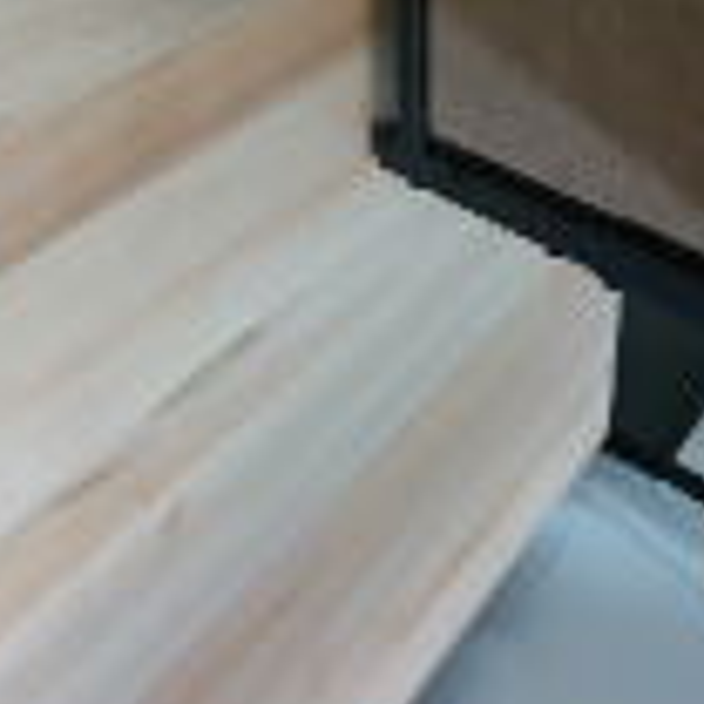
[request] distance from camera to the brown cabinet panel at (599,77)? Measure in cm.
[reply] The camera is 35 cm from the brown cabinet panel at (599,77).
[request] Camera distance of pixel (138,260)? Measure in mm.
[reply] 344 mm.
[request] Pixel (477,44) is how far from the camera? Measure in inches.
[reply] Depth: 15 in.
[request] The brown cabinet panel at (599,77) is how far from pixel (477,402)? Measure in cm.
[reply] 26 cm or so.
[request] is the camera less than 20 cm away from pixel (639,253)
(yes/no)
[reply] no
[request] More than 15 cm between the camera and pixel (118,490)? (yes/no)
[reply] yes
